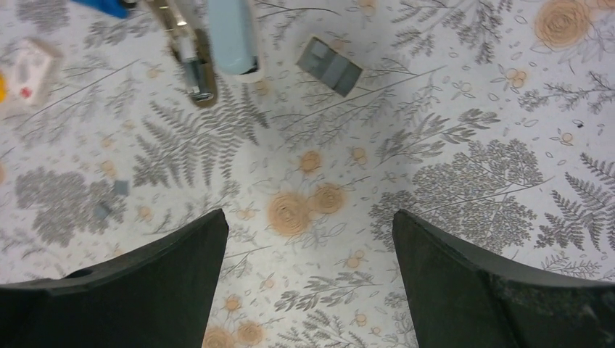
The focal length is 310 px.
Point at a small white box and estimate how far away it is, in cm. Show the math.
Position in the image: (37, 64)
Edges: (24, 102), (44, 42)
Size in pixels = sqrt((44 - 24)**2 + (102 - 42)**2) = 63 px
Physical size ~ 6.2 cm
Depth = focal length * physical size / size in pixels = 310 * 6.2 / 63 = 30.5 cm
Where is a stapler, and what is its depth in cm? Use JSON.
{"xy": [236, 40], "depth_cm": 23.2}
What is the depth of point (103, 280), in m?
0.068
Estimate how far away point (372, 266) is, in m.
0.305
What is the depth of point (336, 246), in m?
0.306
